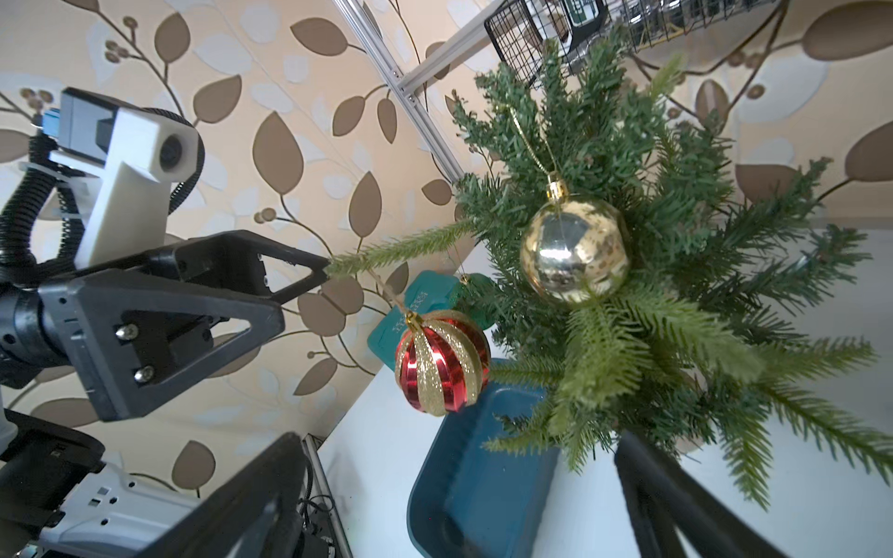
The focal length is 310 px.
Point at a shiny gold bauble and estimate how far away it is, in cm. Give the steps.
Pixel: (575, 258)
Edge pixels: (525, 233), (630, 266)
Apparent size = √((630 - 525)² + (266 - 233)²) = 110 px
True size ≈ 5.5 cm
Distance from the camera = focal length · true size / apparent size = 310 · 5.5 / 110 = 15.5 cm
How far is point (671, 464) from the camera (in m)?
0.077
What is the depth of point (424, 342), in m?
0.225
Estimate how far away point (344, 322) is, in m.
0.796
